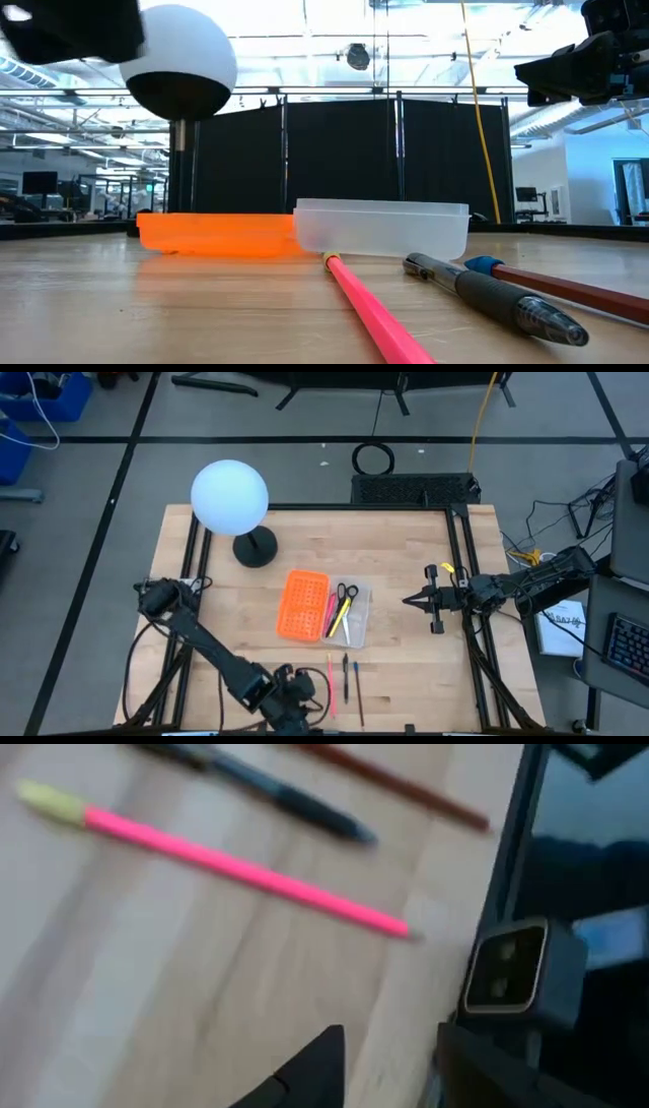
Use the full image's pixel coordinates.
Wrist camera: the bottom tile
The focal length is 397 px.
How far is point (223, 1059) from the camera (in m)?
0.155
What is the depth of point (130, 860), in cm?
15.3
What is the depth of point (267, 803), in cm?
17.3
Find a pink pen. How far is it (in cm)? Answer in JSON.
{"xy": [216, 860], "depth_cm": 15.9}
